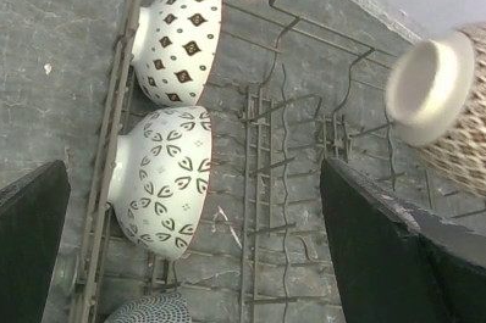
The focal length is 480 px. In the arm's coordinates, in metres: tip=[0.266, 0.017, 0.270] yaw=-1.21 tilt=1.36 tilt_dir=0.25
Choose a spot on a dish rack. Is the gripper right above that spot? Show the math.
Dish rack: pixel (249, 298)
Where the gripper would land: (43, 271)
Error right in the picture ≈ 0.182 m
Error up in the picture ≈ -0.014 m
Picture right, in the arm's axes = (cos(yaw), sin(yaw)) = (cos(-1.21), sin(-1.21)) = (0.353, -0.936)
Picture up, in the arm's axes = (-sin(yaw), cos(yaw)) = (0.936, 0.353)
Move = error right * picture right + error up * picture up = 0.182 * (0.353, -0.936) + (-0.014) * (0.936, 0.353) = (0.051, -0.175) m
New position = tip + move = (0.266, 0.017) + (0.051, -0.175) = (0.317, -0.158) m
Distance to move = sqrt(0.051^2 + (-0.175)^2) = 0.182 m
Lined up (within 0.02 m)? 0.182 >= 0.02, so no
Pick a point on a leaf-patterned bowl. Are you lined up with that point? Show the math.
Leaf-patterned bowl: pixel (158, 189)
Where the gripper would land: (43, 271)
Error right in the picture ≈ 0.048 m
Error up in the picture ≈ 0.041 m
Picture right, in the arm's axes = (cos(yaw), sin(yaw)) = (cos(-1.21), sin(-1.21)) = (0.353, -0.936)
Picture up, in the arm's axes = (-sin(yaw), cos(yaw)) = (0.936, 0.353)
Move = error right * picture right + error up * picture up = 0.048 * (0.353, -0.936) + 0.041 * (0.936, 0.353) = (0.055, -0.030) m
New position = tip + move = (0.266, 0.017) + (0.055, -0.030) = (0.321, -0.013) m
Distance to move = sqrt(0.055^2 + (-0.030)^2) = 0.063 m
Lined up (within 0.02 m)? 0.063 >= 0.02, so no
